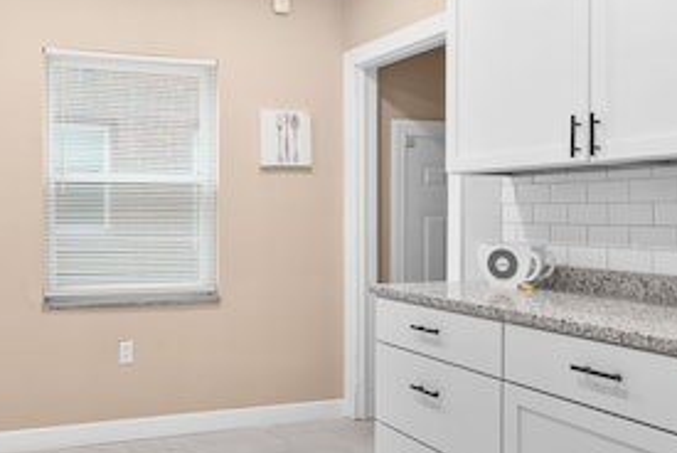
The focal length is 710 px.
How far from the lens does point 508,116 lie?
2669 mm

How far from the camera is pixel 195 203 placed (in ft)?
12.7

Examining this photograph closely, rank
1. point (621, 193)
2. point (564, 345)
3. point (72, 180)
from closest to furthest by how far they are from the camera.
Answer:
1. point (564, 345)
2. point (621, 193)
3. point (72, 180)

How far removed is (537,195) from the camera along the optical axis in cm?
301

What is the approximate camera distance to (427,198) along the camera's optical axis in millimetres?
4656

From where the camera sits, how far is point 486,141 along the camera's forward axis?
2765 mm

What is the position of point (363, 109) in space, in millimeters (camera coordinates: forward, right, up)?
(4244, 108, 680)

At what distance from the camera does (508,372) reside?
221 cm

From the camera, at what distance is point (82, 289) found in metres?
3.56

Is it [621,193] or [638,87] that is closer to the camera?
[638,87]

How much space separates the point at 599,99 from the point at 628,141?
0.16 meters

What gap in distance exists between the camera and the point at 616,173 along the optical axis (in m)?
2.70

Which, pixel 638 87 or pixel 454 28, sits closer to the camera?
pixel 638 87

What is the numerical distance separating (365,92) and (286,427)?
196cm

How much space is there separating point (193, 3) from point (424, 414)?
250cm

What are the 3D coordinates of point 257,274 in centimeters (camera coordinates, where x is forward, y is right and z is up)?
(405, -48, -27)

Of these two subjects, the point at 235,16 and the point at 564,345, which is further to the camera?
the point at 235,16

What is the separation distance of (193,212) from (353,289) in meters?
1.05

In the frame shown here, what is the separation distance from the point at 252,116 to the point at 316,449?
182cm

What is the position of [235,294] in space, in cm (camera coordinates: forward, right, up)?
(397, -60, -38)

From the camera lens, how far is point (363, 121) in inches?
167

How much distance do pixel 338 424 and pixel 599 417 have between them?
2.40 metres

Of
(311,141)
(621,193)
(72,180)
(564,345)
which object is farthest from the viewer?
(311,141)
